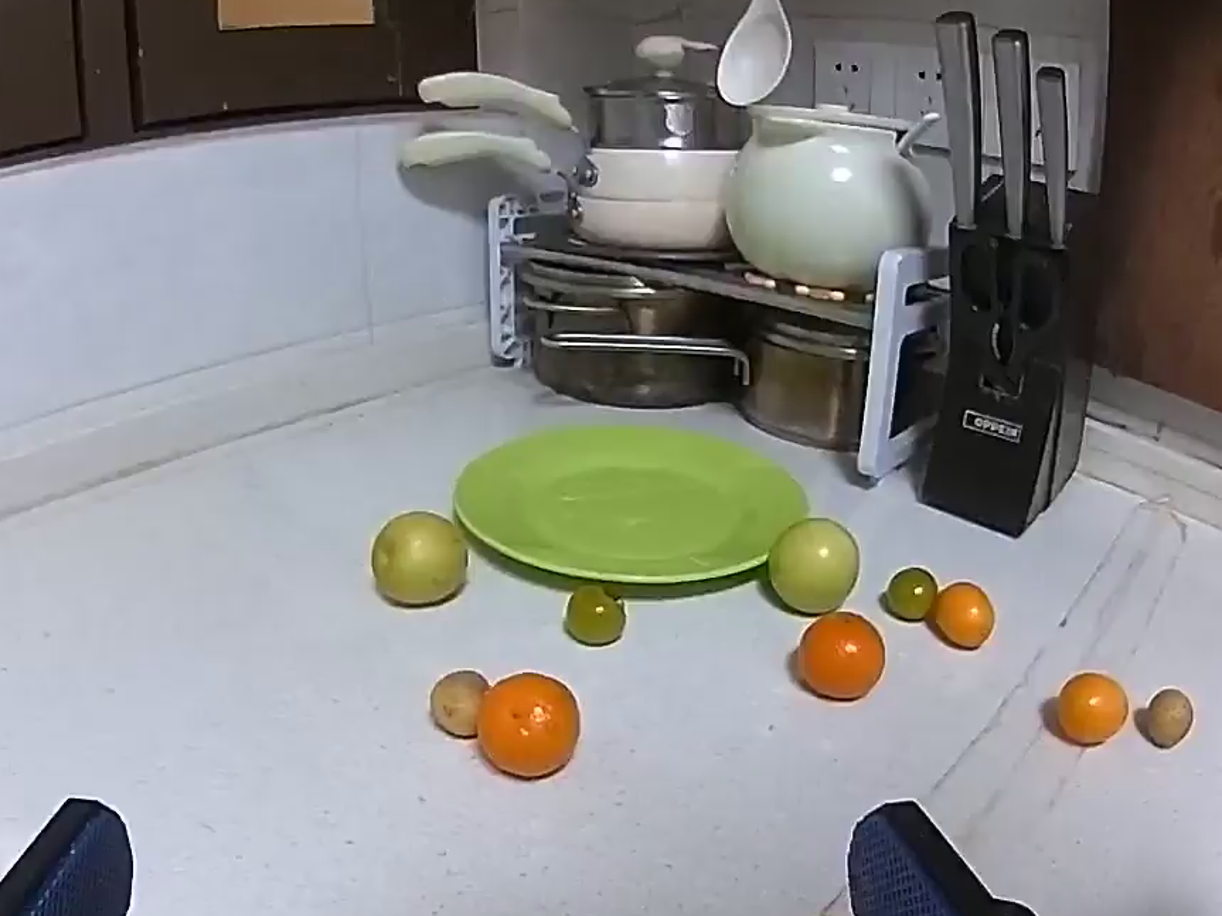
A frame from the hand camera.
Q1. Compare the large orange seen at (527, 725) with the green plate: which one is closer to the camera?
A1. the large orange

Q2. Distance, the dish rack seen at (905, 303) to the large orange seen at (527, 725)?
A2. 39.2 centimeters

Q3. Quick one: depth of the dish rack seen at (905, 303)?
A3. 51.1 centimeters

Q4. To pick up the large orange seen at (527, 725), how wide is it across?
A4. 4.0 centimeters

